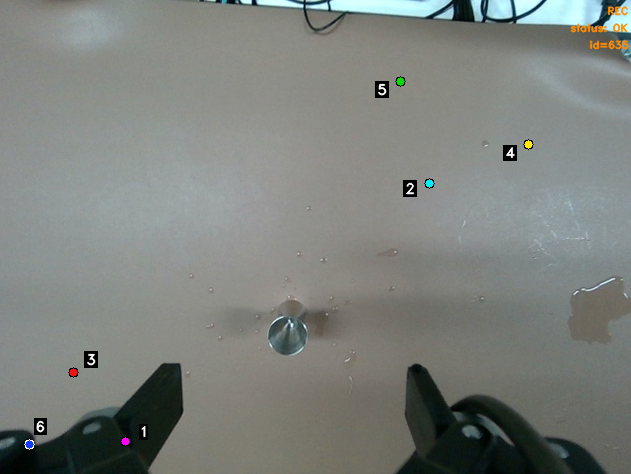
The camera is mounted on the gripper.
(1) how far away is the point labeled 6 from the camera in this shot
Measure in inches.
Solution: ~3.9 inches
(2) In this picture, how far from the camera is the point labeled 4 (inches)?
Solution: ~22.8 inches
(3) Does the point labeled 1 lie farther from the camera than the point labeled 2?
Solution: no
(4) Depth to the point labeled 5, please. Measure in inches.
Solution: ~22.4 inches
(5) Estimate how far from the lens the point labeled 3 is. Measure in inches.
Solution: ~22.3 inches
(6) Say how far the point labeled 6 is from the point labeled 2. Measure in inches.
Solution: ~21.8 inches
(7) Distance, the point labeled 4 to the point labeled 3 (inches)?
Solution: ~30.3 inches
